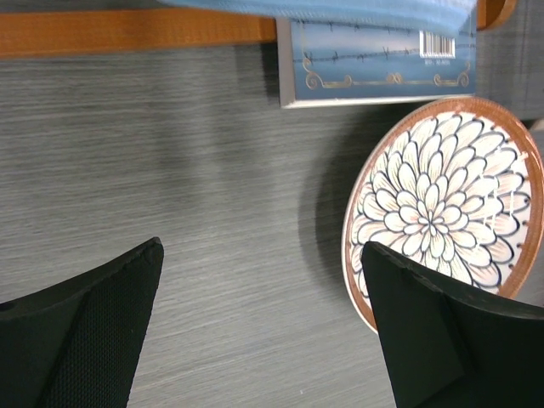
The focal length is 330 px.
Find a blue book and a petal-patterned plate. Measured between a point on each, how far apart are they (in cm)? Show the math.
Blue book: pixel (333, 63), depth ≈ 20.3 cm
Petal-patterned plate: pixel (448, 190), depth ≈ 29.5 cm
Offset in the image plane ≈ 14.0 cm
Depth offset = 29.5 - 20.3 = 9.2 cm
Total distance = √(offset in the image plane² + depth offset²) = √(14.0² + 9.2²) = 16.8 cm
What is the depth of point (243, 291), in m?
0.259
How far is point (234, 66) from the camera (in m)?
0.228
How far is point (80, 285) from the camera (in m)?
0.092
